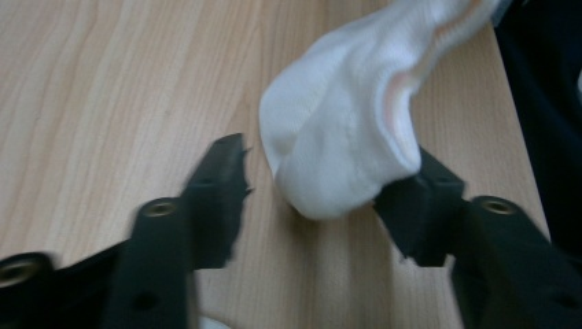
- Which one is farther, camera-wise: point (62, 176) or point (350, 235)?
- Point (62, 176)
- Find the depth of point (402, 25).
- About 8.1cm
- is the camera less than 10cm away from point (137, 13)
Answer yes or no.
- No
- So how far away from us is point (268, 167) in this picture?
- About 12.9cm
- Could you work out the distance between point (62, 176) and point (0, 221)?
- About 3.1cm
- I'd like the distance from the camera to point (284, 36).
- About 16.3cm
